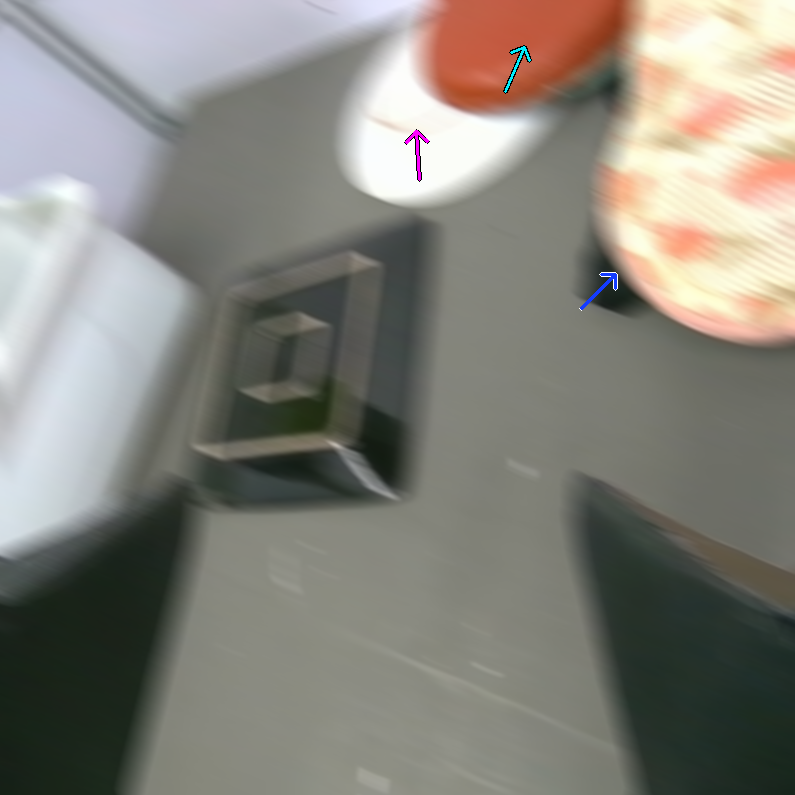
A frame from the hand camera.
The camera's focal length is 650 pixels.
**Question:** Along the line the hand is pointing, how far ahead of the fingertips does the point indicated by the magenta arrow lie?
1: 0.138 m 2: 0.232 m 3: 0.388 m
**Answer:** 3

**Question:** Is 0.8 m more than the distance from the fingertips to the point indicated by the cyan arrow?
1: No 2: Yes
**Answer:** 2

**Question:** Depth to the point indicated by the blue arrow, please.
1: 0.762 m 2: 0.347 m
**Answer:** 2

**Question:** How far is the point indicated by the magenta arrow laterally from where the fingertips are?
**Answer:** Right 0.018 m.

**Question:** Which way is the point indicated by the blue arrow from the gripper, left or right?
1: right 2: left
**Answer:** 1

